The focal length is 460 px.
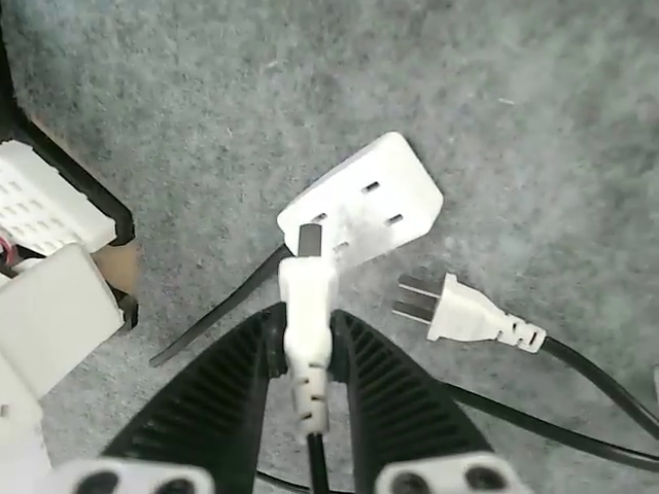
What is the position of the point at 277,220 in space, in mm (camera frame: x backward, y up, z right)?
(-174, 10, -23)

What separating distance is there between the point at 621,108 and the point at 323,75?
0.290 ft

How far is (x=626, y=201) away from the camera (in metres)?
0.143

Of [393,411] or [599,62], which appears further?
[599,62]

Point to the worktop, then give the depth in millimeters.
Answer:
(577, 124), 137 millimeters

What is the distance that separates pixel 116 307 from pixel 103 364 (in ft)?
0.265

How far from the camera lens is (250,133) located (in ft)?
0.550

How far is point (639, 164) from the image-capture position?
13.7 centimetres

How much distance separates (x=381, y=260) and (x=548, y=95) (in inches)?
3.09

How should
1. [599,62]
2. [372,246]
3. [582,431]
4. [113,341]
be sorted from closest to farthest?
[599,62] → [372,246] → [582,431] → [113,341]

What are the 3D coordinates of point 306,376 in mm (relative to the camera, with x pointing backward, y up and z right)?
(-121, -33, -9)

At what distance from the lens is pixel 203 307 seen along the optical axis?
0.216m

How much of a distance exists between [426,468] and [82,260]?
0.530ft

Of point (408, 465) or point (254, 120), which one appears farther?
point (254, 120)

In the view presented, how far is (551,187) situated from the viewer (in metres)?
0.147

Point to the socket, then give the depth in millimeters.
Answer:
[376, 197], 151 millimeters

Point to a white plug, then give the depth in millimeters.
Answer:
(306, 293), 125 millimeters

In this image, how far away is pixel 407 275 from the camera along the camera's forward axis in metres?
0.177

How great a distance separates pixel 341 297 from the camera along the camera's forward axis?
0.627 feet

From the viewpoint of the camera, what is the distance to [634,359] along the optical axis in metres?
0.168
